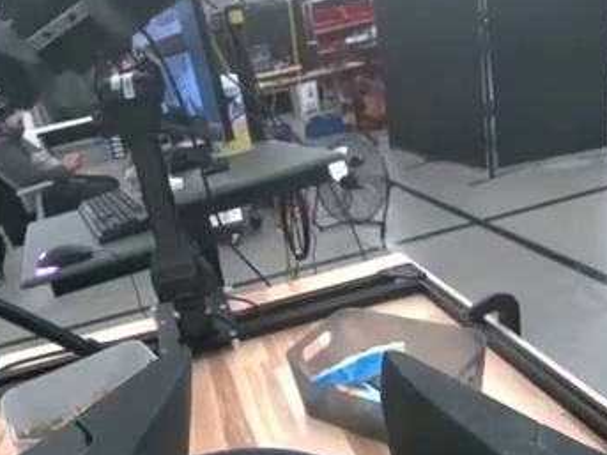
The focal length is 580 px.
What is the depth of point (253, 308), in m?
0.957
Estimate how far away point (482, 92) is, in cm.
415.5
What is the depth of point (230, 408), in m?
0.746
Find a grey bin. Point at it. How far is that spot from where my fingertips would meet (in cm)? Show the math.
Where the fingertips would meet: at (288, 371), depth ≈ 10.9 cm
Grey bin: at (68, 390), depth ≈ 76.6 cm
Ahead = object depth - fingertip depth = 76.6 - 10.9 = 65.7 cm
Right of the fingertips ≈ -23.1 cm
Down from the fingertips ≈ 13.7 cm
Straight-line distance = √(ahead² + right² + down²) = √(65.7² + (-23.1)² + 13.7²) = 71.0 cm
